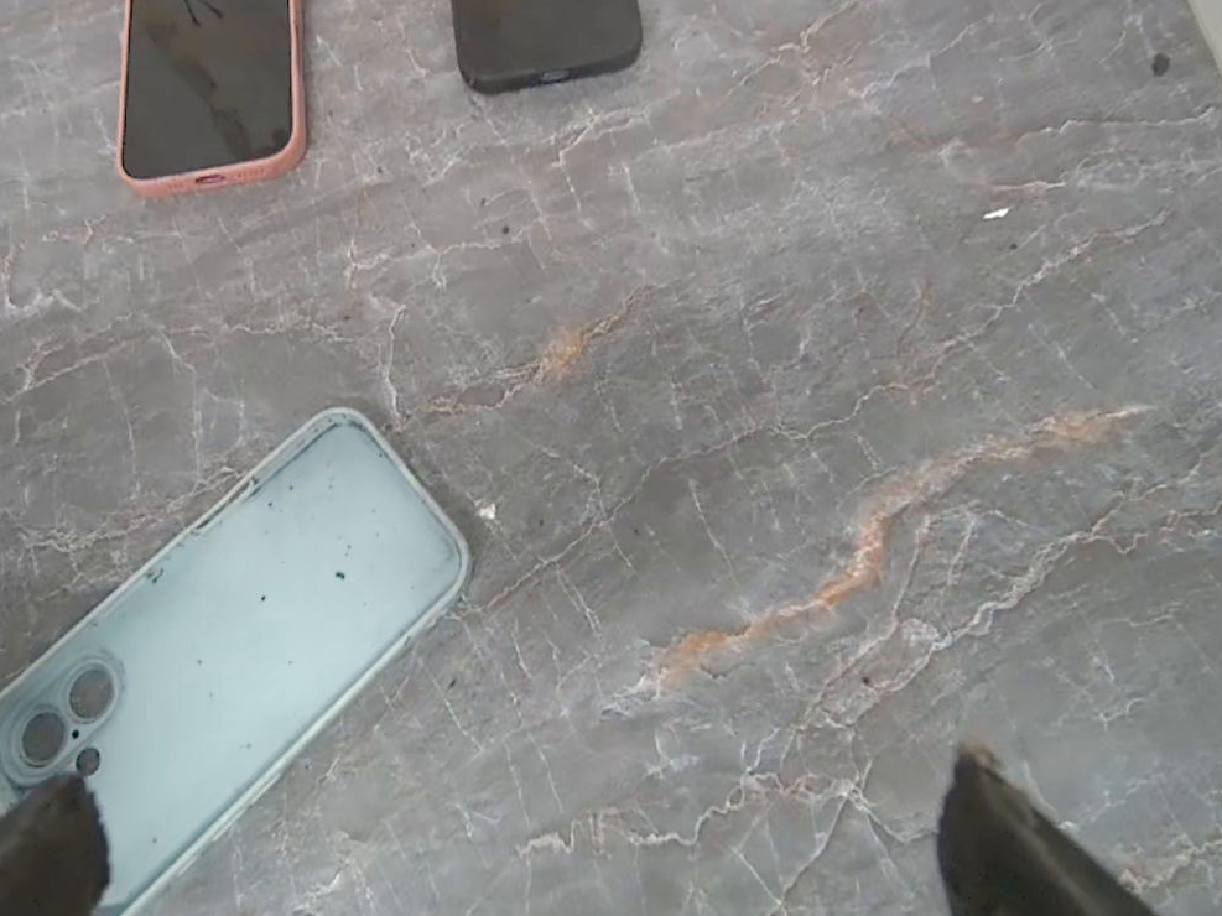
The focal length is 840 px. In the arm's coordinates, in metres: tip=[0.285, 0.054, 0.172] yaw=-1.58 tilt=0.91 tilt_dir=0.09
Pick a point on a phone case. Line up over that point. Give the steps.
Phone case: pixel (181, 696)
Going straight down, the gripper lands at: (577, 783)
Offset right in the image ≈ -0.122 m
Offset up in the image ≈ 0.023 m
Image right, in the arm's axes = (cos(yaw), sin(yaw)) = (cos(-1.58), sin(-1.58)) = (-0.009, -1.000)
Image up, in the arm's axes = (-sin(yaw), cos(yaw)) = (1.000, -0.009)
Move = offset right * image right + offset up * image up = -0.122 * (-0.009, -1.000) + 0.023 * (1.000, -0.009) = (0.024, 0.122) m
Target = tip + move = (0.285, 0.054) + (0.024, 0.122) = (0.309, 0.176) m
Length of the move = sqrt(0.024^2 + 0.122^2) = 0.124 m
Already lined up (within 0.02 m)? 0.124 >= 0.02, so no
